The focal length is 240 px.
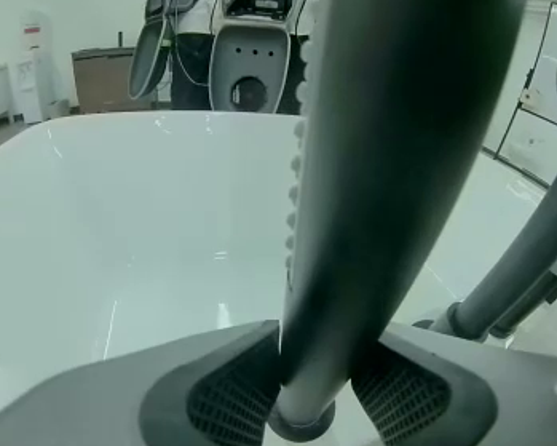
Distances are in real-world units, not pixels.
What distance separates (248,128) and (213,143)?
0.103 metres

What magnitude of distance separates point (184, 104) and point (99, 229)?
908mm

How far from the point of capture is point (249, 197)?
70.1 cm

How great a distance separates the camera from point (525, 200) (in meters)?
0.525

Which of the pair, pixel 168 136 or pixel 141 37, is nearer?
pixel 168 136

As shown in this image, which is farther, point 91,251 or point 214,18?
point 214,18

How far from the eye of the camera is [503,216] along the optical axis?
579 millimetres

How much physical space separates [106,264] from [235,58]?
2.807 ft

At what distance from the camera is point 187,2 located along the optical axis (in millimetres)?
864

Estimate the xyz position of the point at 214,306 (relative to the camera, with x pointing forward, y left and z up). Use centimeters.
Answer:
(62.7, 17.1, -22.0)

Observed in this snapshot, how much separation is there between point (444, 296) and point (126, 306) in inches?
37.70

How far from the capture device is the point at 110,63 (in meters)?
1.813

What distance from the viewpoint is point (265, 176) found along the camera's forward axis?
0.684 metres

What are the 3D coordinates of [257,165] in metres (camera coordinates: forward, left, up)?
(0.670, 0.060, 0.162)

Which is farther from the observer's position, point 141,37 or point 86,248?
point 141,37

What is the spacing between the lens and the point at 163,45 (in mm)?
978

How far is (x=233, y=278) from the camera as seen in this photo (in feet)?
2.276

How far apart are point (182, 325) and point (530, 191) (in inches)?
43.08

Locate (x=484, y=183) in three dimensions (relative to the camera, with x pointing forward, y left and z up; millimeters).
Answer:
(650, -706, 129)

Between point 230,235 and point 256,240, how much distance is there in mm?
79

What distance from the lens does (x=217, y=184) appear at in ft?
2.202
